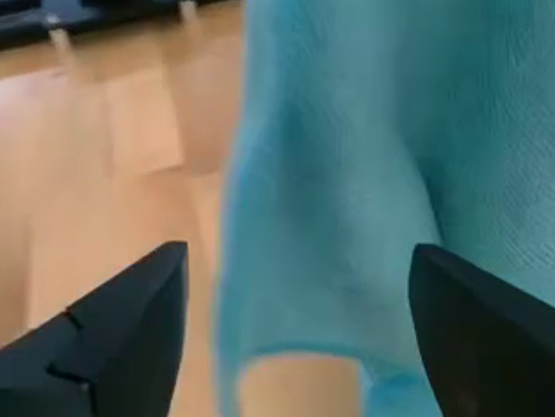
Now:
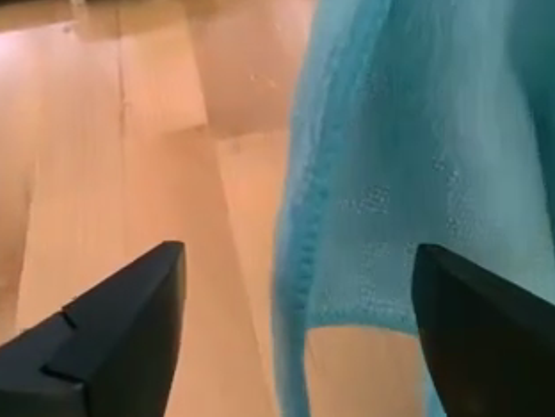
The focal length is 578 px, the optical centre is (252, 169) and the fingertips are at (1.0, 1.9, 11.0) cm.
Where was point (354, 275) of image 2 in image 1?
[288, 310]
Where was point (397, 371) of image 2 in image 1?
[333, 391]
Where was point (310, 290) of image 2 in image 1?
[247, 326]
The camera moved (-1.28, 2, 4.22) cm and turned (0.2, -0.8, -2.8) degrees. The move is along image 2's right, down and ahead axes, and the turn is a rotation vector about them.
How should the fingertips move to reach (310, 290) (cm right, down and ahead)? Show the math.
Match in image 1: (247, 326)
Lens distortion: small
Without the rotation = (247, 326) rotated by (-0.2, 0.8, 2.8) degrees = (247, 328)
Parallax in x = 247 - 310 = -63 px
Pixels from centre = 247 - 252 = -5 px
Depth = (focal length * move right - pixels from centre * move ahead) / parallax = (578 * (-1.28) - (-5) * 4.22) / (-63) = (-739.84 - (-21.1)) / (-63) = -718.74 / (-63) = 11.4 cm
Right of the camera = (x - centre x) * depth / focal length = (310 - 252) * 11.4 / 578 = 1.1 cm
Down from the camera = (y - centre y) * depth / focal length = (290 - 169) * 11.4 / 578 = 2.4 cm
From the fingertips = (right, down, depth) - fingertips = (1.1, 2.4, 11.4) - (1.0, 1.9, 11.0) = (0.1, 0.5, 0.4) cm
If I closed now, would that point be between the fingertips? yes
